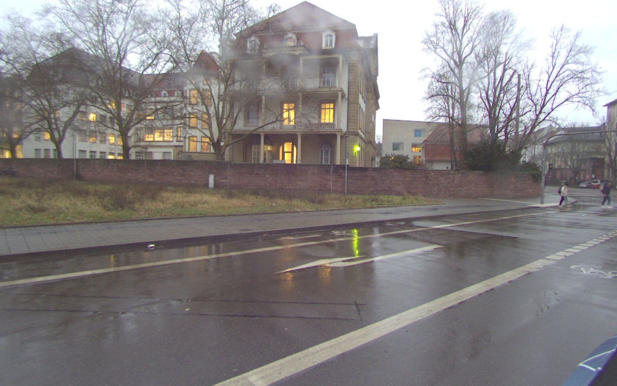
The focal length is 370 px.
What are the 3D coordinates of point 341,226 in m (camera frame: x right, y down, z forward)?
(1.09, 1.06, 12.38)

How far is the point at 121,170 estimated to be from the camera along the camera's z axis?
119 feet

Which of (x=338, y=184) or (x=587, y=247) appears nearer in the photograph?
(x=587, y=247)

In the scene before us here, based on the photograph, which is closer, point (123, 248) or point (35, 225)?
point (123, 248)

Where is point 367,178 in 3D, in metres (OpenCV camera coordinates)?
(4.88, -1.16, 30.71)

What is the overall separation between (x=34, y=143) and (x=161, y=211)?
218 feet

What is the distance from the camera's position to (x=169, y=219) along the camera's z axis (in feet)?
36.7

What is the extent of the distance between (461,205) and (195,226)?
53.1 ft

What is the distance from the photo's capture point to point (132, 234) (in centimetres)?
858

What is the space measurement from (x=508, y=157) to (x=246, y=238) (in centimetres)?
2957

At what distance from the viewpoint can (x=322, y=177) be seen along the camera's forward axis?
30.9 meters

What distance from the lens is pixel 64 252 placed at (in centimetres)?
710

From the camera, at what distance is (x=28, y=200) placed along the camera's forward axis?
38.8ft

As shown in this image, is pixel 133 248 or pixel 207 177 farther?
pixel 207 177

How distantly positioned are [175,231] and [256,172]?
22.9m

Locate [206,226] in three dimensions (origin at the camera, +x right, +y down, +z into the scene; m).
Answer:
(-2.84, 0.90, 10.26)

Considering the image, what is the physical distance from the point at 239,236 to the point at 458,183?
26.8 meters

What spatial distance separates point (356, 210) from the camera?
16.1m

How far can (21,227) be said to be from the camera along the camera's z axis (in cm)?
872

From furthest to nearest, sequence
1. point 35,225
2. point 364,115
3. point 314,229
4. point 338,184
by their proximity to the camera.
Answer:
point 364,115
point 338,184
point 314,229
point 35,225

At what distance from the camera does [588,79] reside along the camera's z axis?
116 ft

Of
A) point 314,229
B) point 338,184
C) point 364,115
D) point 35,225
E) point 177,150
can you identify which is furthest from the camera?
point 177,150

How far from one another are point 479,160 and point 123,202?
2981 centimetres
